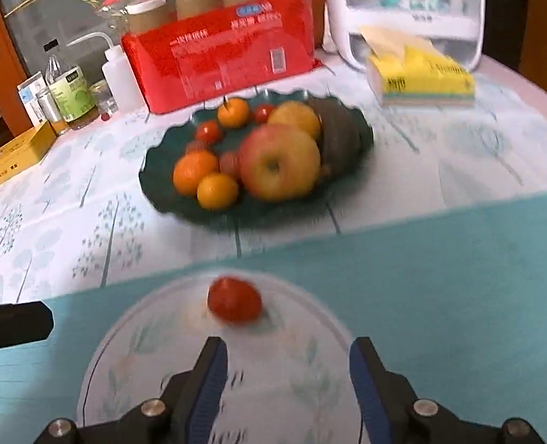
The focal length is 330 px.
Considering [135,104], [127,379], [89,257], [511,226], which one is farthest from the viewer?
[135,104]

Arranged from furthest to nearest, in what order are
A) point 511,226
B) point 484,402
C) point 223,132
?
point 223,132 > point 511,226 > point 484,402

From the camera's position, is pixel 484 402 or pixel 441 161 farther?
pixel 441 161

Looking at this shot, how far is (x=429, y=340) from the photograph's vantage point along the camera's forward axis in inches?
7.16

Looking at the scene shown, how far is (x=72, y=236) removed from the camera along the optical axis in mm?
320

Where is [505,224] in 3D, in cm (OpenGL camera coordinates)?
(20.2, 0.4, -23.4)

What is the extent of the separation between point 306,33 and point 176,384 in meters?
0.524

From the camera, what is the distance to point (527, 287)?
7.46 inches

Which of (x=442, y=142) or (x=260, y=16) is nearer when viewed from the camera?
(x=442, y=142)

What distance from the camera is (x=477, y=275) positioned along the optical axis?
20.6 cm

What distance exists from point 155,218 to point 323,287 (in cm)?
18.1

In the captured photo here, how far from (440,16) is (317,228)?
41.8 cm

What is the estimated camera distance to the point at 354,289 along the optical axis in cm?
21.9

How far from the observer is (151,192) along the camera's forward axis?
0.976ft

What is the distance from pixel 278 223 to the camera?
0.276 metres

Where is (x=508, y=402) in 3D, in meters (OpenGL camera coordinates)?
(0.145, -0.106, -0.139)

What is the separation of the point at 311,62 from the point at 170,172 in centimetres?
32.5

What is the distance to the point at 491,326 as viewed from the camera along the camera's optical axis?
17.7 centimetres

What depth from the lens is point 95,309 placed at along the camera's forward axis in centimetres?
24.4

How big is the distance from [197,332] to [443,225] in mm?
211

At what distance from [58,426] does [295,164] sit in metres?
0.224

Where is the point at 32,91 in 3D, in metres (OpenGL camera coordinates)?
(-0.537, 0.311, -0.541)

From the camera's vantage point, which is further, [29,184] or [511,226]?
[29,184]
